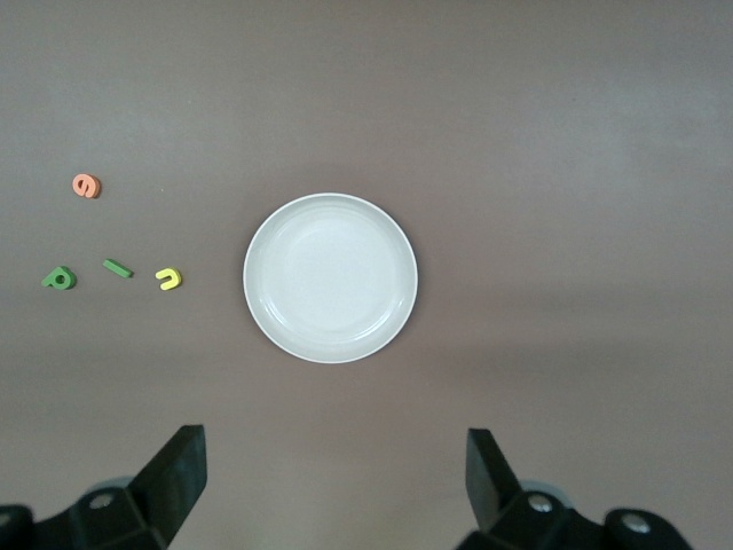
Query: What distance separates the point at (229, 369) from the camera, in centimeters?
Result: 55 centimeters.
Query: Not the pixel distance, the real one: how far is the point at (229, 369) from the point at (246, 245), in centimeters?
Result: 16 centimeters.
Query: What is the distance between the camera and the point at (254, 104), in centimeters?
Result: 49 centimeters.
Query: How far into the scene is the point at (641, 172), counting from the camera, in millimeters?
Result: 514 millimeters.
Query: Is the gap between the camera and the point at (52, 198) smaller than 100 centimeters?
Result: Yep.
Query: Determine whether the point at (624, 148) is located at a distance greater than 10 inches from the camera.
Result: Yep.
